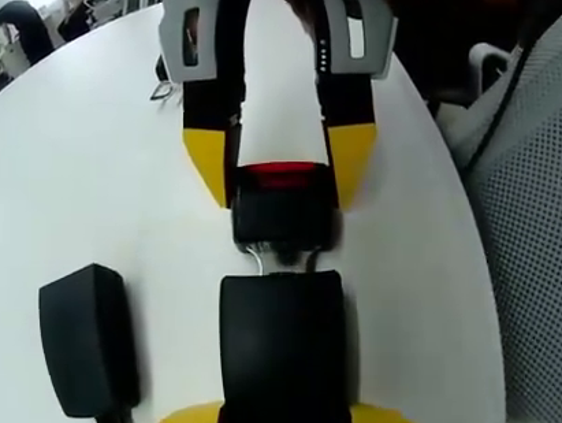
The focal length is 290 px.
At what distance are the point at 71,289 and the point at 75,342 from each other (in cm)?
2.7

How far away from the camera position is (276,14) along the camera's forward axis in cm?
31.8

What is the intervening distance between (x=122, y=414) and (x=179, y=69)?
0.174m

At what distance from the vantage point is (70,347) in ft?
0.337

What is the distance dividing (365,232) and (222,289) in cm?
8.4

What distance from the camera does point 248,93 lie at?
22.1cm

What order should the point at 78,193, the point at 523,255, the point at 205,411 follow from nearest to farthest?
the point at 205,411
the point at 523,255
the point at 78,193

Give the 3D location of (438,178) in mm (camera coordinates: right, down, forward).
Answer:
(102, -25, 170)

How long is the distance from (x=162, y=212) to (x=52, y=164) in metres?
0.155

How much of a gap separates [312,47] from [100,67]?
0.272 metres

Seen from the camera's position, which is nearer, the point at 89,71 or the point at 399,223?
the point at 399,223

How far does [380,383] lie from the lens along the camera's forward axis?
0.113 meters

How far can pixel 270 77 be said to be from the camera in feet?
0.762

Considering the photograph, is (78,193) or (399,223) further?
(78,193)

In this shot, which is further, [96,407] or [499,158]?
[499,158]

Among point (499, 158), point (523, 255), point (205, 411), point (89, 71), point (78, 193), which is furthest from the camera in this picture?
point (89, 71)

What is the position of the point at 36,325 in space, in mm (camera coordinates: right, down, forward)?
(-169, 67, 134)

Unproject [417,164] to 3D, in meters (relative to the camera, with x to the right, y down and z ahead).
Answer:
(0.089, -0.034, 0.176)

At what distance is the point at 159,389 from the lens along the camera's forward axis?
0.116m

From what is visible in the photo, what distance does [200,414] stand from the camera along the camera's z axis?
3.15 inches

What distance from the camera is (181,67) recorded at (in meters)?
0.116

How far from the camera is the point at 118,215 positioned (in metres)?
0.170

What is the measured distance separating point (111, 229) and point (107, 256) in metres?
0.019
